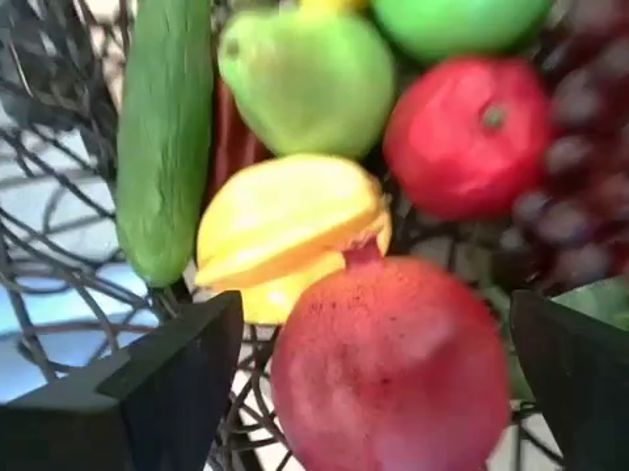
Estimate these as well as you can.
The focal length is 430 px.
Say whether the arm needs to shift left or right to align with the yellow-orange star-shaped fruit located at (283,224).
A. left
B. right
A. left
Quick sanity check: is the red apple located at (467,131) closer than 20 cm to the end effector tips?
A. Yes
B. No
A. Yes
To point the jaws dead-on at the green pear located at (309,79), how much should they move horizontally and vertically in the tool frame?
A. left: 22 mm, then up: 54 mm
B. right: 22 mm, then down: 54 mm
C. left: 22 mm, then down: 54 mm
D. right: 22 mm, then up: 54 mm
A. left: 22 mm, then up: 54 mm
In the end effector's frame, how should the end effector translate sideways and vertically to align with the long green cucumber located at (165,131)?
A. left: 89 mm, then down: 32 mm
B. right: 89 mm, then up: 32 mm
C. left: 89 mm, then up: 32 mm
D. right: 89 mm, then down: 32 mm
C. left: 89 mm, then up: 32 mm
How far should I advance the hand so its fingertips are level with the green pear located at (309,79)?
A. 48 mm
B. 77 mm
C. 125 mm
B. 77 mm
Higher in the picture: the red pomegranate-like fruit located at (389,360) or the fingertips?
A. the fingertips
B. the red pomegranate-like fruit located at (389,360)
A. the fingertips
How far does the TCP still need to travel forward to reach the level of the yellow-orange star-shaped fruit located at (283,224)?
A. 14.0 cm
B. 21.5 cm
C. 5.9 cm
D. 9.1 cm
C. 5.9 cm
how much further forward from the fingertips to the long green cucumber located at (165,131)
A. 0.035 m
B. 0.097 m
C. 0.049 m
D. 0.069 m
B. 0.097 m
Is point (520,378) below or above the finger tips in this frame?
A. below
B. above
A. below
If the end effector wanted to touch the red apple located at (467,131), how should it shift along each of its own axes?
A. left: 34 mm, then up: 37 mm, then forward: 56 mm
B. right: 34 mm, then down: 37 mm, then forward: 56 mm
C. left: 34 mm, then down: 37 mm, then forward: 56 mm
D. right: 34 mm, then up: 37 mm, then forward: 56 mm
D. right: 34 mm, then up: 37 mm, then forward: 56 mm
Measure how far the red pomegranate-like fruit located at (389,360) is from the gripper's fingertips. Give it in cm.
1.5 cm
